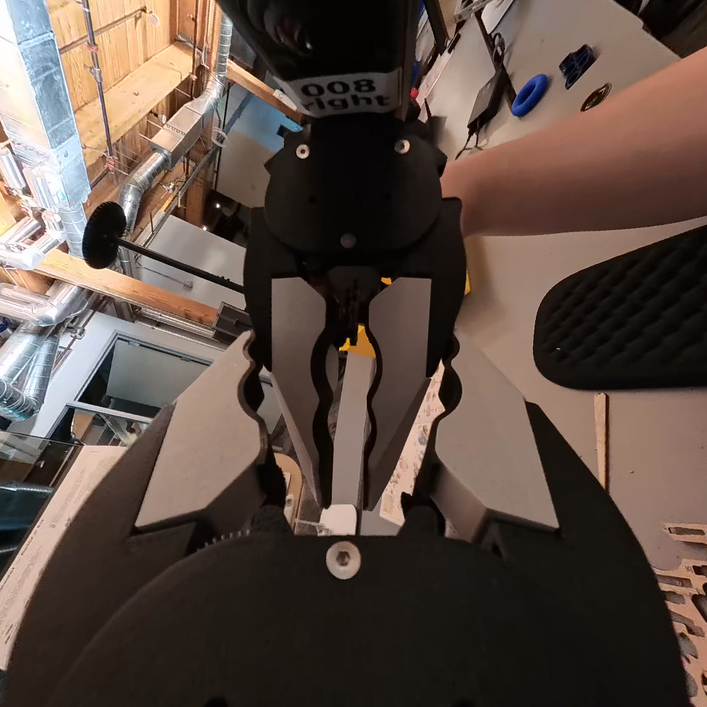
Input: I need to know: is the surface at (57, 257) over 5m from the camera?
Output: nope
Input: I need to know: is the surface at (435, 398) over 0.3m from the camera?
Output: yep
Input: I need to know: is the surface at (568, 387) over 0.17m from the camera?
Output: yep
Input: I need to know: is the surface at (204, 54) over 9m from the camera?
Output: nope
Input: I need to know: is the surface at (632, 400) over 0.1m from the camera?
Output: yep
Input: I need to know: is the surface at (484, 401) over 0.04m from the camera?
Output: yep
